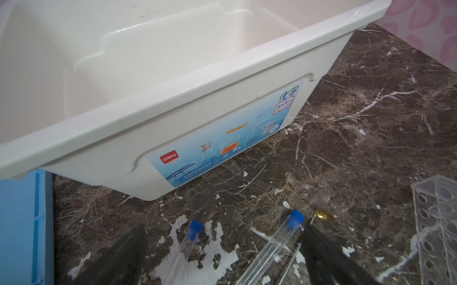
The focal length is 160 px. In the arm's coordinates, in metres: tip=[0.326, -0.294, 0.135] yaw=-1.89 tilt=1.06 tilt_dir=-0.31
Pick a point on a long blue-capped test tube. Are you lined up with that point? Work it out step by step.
Long blue-capped test tube: pixel (196, 227)
Going straight down, the gripper lands at: (222, 246)
Error right in the picture ≈ -0.033 m
Error up in the picture ≈ 0.020 m
Picture right, in the arm's axes = (cos(yaw), sin(yaw)) = (cos(-1.89), sin(-1.89)) = (-0.314, -0.949)
Picture up, in the arm's axes = (-sin(yaw), cos(yaw)) = (0.949, -0.314)
Move = error right * picture right + error up * picture up = -0.033 * (-0.314, -0.949) + 0.020 * (0.949, -0.314) = (0.029, 0.025) m
Goal = tip + move = (0.326, -0.294) + (0.029, 0.025) = (0.355, -0.269) m
Distance to move = sqrt(0.029^2 + 0.025^2) = 0.038 m
Lined up (within 0.02 m)? 0.038 >= 0.02, so no
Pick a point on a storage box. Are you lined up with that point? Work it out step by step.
Storage box: pixel (134, 83)
Going straight down, the gripper lands at: (222, 246)
Error right in the picture ≈ -0.151 m
Error up in the picture ≈ 0.223 m
Picture right, in the arm's axes = (cos(yaw), sin(yaw)) = (cos(-1.89), sin(-1.89)) = (-0.314, -0.949)
Picture up, in the arm's axes = (-sin(yaw), cos(yaw)) = (0.949, -0.314)
Move = error right * picture right + error up * picture up = -0.151 * (-0.314, -0.949) + 0.223 * (0.949, -0.314) = (0.259, 0.073) m
Goal = tip + move = (0.326, -0.294) + (0.259, 0.073) = (0.585, -0.221) m
Distance to move = sqrt(0.259^2 + 0.073^2) = 0.269 m
Lined up (within 0.02 m)? 0.269 >= 0.02, so no
